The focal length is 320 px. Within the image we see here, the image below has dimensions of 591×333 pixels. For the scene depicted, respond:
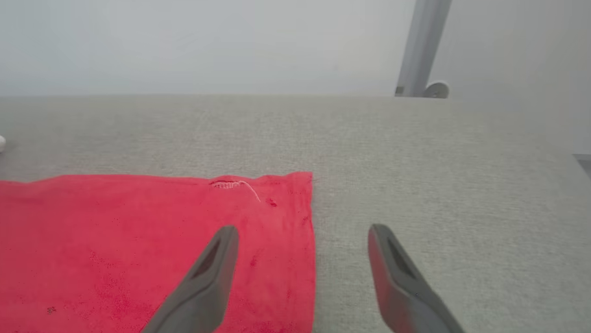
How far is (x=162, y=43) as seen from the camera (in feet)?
1.66

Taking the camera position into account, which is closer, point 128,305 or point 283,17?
point 128,305

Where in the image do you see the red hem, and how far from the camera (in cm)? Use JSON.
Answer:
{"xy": [308, 197], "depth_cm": 24.8}

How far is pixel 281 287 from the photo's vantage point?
0.20m

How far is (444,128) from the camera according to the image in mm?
324

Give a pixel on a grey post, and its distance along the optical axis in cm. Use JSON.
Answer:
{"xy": [425, 18], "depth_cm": 49.1}

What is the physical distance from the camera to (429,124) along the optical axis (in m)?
0.33

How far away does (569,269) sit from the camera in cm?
21.4

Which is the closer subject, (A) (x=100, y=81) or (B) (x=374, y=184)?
(B) (x=374, y=184)

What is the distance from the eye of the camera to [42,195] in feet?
0.81

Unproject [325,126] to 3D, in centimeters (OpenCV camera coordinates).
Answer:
(3.0, -3.9, 32.0)

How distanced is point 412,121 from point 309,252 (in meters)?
0.19

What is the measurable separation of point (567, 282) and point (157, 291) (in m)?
0.27

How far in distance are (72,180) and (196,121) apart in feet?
0.40

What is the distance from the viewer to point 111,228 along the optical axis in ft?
0.75

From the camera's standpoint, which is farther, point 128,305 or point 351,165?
point 351,165

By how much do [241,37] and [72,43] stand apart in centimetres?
26.6

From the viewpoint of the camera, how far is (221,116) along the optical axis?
1.097ft

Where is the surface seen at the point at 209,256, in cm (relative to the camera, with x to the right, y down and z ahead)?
(-2.3, 2.5, 8.7)
